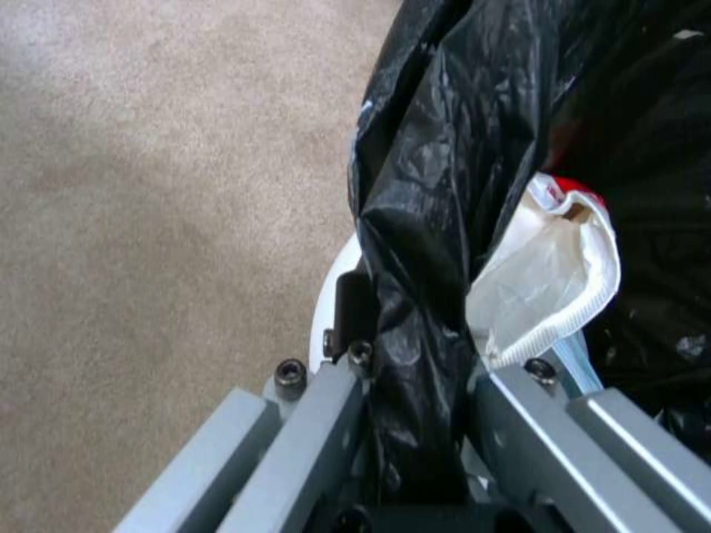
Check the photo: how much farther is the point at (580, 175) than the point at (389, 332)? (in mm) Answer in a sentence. The camera's distance to the point at (580, 175) is greater than its distance to the point at (389, 332) by 97 mm.
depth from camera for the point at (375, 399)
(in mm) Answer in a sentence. Relative to the camera, the point at (375, 399) sits at a depth of 90 mm.
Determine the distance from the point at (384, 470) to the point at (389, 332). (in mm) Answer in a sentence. A string stretched from the point at (384, 470) to the point at (389, 332) would measure 25 mm.
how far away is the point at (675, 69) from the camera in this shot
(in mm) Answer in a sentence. As far as I can tell, the point at (675, 69) is 154 mm from the camera.
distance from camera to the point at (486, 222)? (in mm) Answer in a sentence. From the viewpoint of this photo, the point at (486, 222) is 99 mm away.
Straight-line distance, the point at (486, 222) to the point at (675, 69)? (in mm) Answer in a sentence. Between the point at (486, 222) and the point at (675, 69), the distance is 127 mm.
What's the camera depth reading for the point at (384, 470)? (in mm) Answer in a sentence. The z-distance from the camera to the point at (384, 470) is 88 mm.
